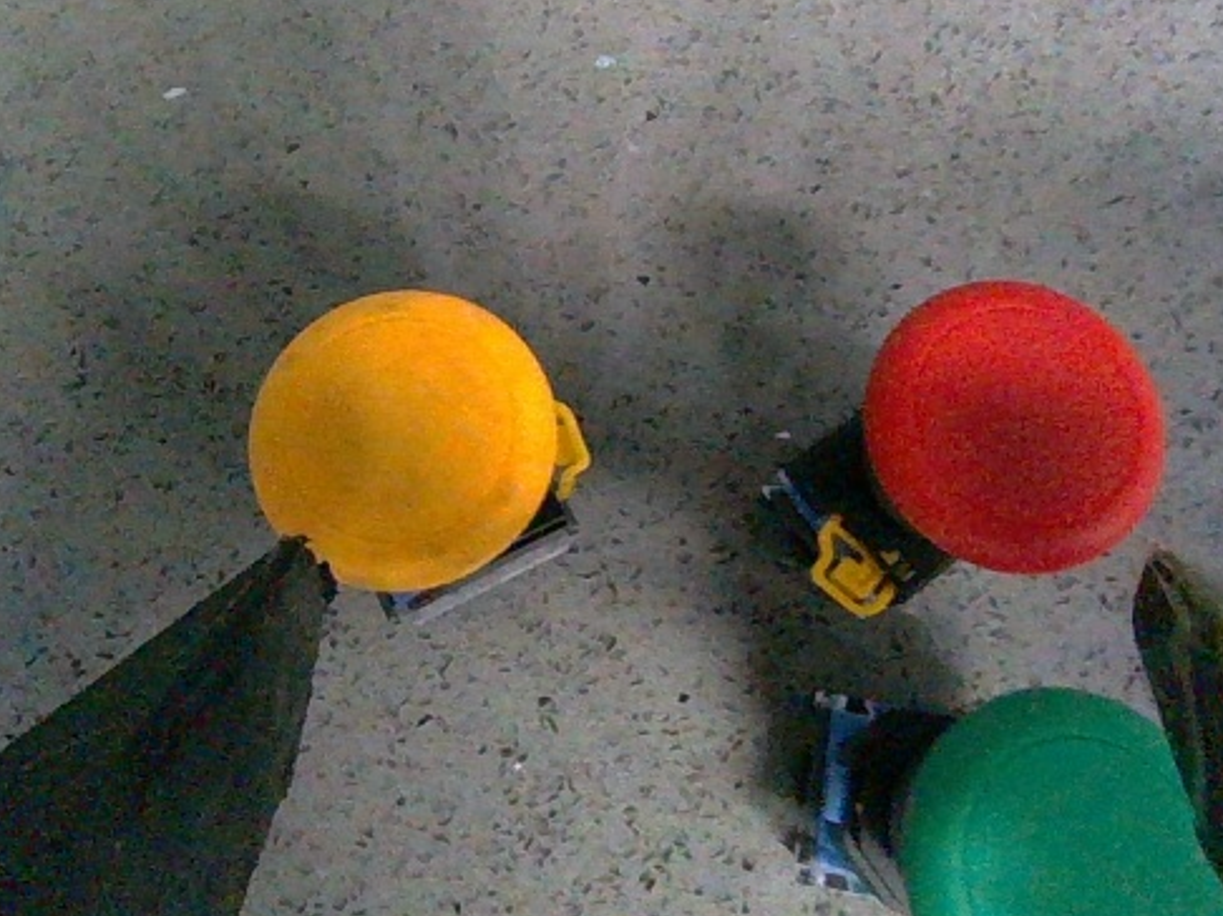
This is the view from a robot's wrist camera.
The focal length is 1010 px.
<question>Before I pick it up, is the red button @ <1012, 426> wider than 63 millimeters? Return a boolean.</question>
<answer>False</answer>
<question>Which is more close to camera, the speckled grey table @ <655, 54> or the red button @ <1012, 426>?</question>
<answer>The red button.</answer>
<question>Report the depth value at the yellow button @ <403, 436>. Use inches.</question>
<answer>4.6 inches.</answer>
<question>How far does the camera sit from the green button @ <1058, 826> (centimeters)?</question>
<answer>10.2 centimeters.</answer>
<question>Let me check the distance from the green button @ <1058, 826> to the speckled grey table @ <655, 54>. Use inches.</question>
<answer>6.9 inches.</answer>
